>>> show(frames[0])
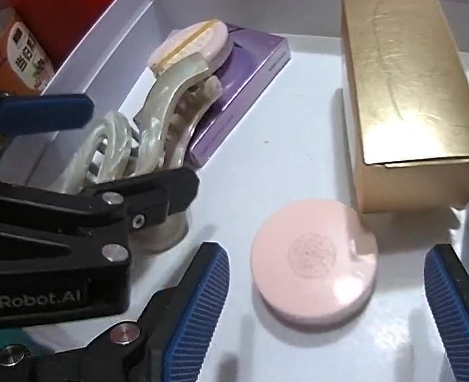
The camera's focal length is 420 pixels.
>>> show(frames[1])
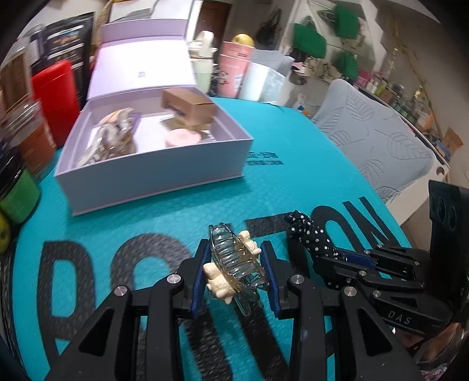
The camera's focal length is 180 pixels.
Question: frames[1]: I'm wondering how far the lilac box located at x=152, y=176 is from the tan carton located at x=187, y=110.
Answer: 12 cm

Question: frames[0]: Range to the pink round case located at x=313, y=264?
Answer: 15 cm

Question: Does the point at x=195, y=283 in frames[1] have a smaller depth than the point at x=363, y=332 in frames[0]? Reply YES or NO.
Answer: YES

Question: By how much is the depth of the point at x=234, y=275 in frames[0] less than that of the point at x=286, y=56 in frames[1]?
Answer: 30 cm

